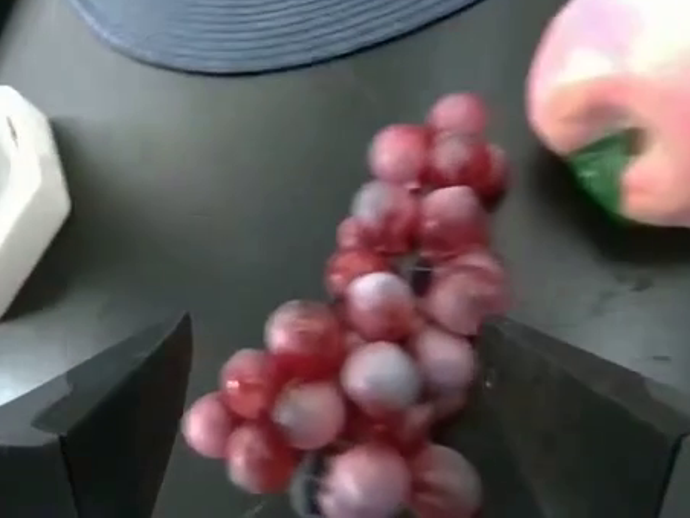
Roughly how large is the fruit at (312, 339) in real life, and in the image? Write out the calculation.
Actual size ≈ 2.0 cm
Edge pixels: (266, 339), (344, 339)
Apparent size = 344 - 266 = 78 px
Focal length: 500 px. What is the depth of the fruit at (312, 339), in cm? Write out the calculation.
Distance from the camera = focal length · actual size / apparent size = 500 · 2.0 / 78 = 12.8 cm
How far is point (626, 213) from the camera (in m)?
0.126
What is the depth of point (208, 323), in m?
0.191
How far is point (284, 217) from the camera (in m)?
0.193
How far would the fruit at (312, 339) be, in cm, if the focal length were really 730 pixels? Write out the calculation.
Distance from the camera = focal length · actual size / apparent size = 730 · 2.0 / 78 = 18.7 cm
